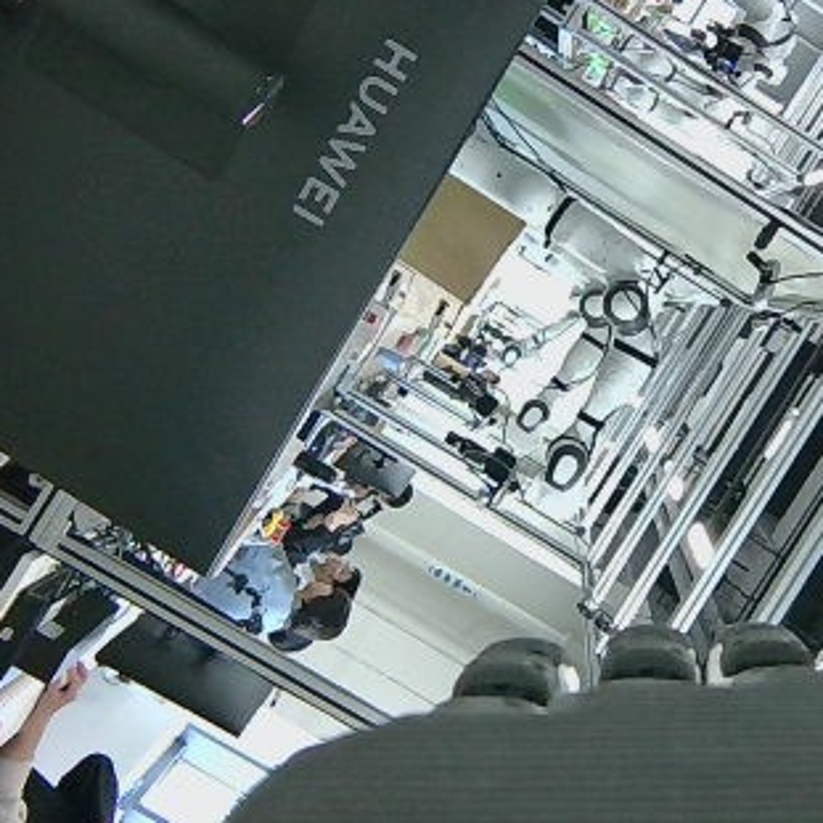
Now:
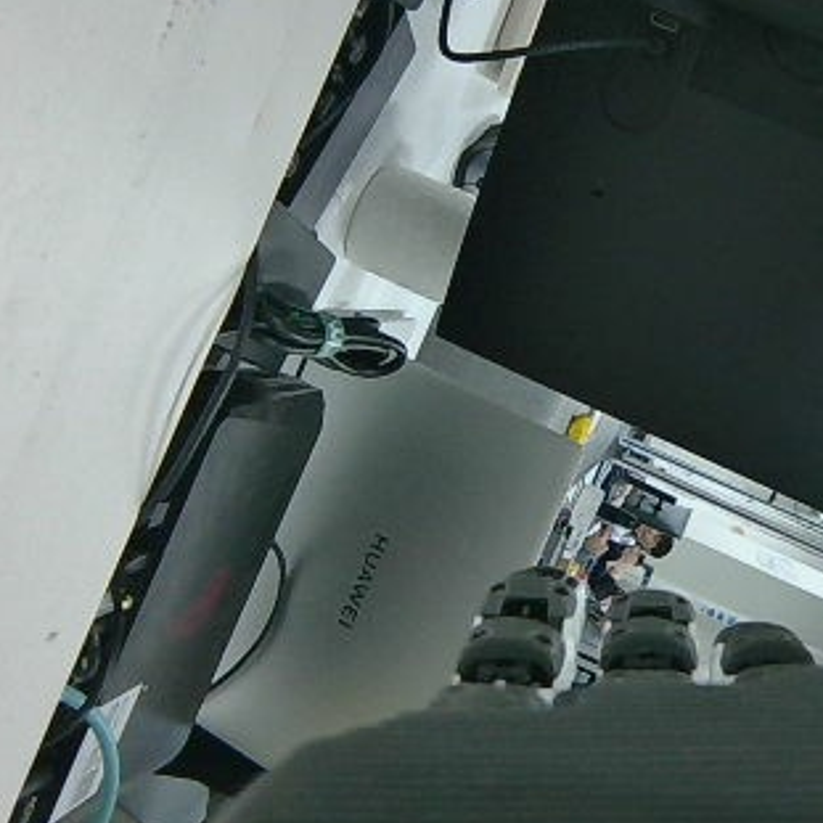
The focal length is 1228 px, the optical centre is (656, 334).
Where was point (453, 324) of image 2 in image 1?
out of view
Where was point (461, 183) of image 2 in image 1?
out of view
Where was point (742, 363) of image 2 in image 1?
[63, 370]
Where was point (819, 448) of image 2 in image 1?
[137, 470]
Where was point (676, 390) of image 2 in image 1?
out of view
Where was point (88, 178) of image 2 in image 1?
out of view
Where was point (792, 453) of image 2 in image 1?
[110, 472]
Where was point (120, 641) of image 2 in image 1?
out of view
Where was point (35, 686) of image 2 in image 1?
out of view
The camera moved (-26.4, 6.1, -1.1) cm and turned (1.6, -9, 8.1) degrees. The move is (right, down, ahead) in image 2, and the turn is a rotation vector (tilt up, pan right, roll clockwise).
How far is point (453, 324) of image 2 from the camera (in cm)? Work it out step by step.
Same point in image 1: out of view, so can't triangulate
Depth: about 78.2 cm
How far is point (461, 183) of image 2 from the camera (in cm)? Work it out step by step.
Same point in image 1: out of view, so can't triangulate
Depth: about 108.5 cm
